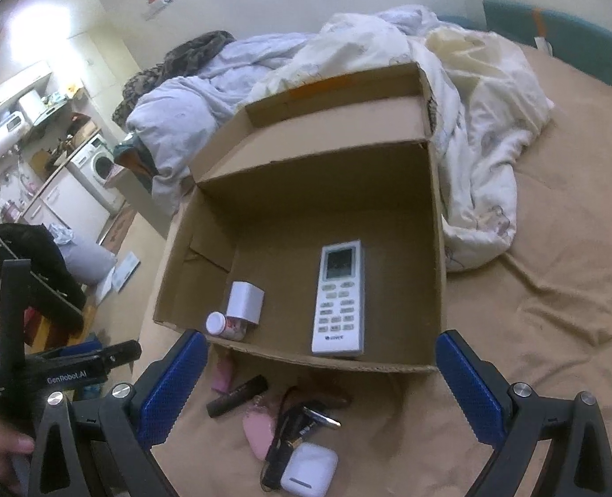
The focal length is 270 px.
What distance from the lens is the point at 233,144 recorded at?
0.395 metres

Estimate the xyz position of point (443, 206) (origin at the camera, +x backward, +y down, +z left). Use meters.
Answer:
(-0.282, -0.049, -0.156)

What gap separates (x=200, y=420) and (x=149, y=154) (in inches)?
21.98

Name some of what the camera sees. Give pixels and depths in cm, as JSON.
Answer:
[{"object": "dark tube", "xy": [237, 396], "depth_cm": 25.9}, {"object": "pink card", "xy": [222, 375], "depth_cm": 28.2}, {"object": "pink pouch", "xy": [257, 433], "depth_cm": 21.4}, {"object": "white remote", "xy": [340, 298], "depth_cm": 25.3}, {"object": "white earbud case", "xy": [310, 471], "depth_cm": 17.6}, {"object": "small pill bottle", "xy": [226, 325], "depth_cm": 29.3}]

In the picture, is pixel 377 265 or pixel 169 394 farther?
pixel 377 265

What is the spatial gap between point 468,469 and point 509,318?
14.7cm

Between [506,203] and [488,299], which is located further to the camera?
[506,203]

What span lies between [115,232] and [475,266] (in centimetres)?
269.2

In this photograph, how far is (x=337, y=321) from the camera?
0.785 ft

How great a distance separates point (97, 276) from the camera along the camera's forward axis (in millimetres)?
1603

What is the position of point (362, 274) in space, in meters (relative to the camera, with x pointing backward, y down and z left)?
(-0.268, 0.026, -0.056)

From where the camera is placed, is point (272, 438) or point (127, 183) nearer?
point (272, 438)

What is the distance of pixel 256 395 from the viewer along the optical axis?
0.259m

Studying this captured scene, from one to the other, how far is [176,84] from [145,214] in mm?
596

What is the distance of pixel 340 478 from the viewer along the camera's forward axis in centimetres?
17.5

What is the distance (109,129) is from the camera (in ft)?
7.511

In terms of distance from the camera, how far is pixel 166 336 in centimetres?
36.2

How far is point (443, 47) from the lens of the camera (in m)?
0.349
